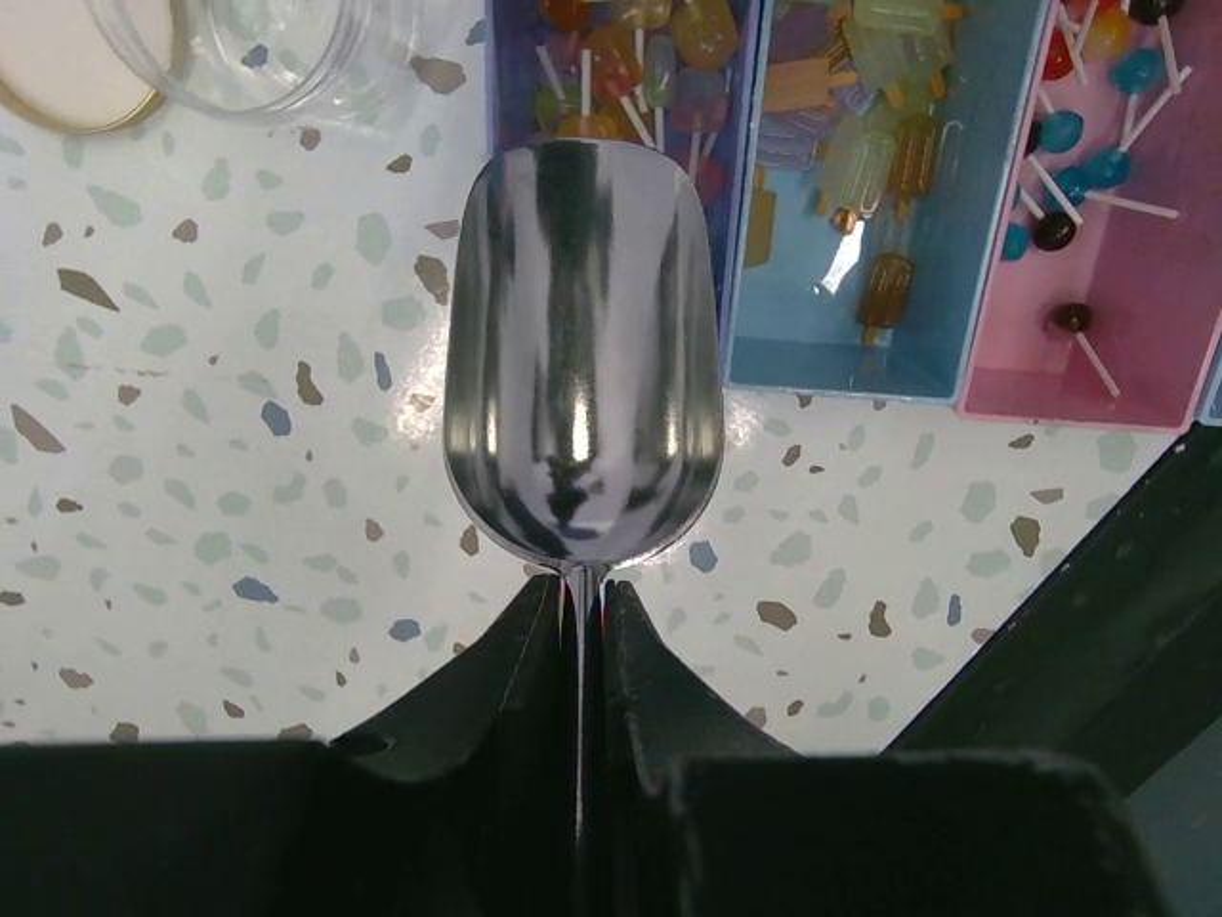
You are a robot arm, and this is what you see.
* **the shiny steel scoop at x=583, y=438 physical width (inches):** 2.2
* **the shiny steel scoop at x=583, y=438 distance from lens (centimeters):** 14.2
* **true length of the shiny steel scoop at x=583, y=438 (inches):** 3.4
